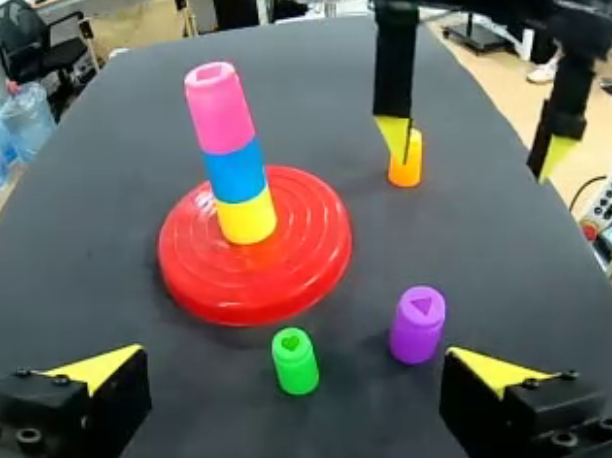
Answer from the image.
Find the true width of the pink cylinder at (210, 88). Tell me briefly.
3.8 centimetres or so.
What's the camera's distance to the green cylinder at (294, 346)? Tell me briefly.
24.4 centimetres, roughly.
How much distance separates the camera from the pink cylinder at (210, 88)? Tell me briefly.
25.1 centimetres.
camera to the purple cylinder at (418, 323) distance pls
Tell me briefly.
It's about 23.6 centimetres away.
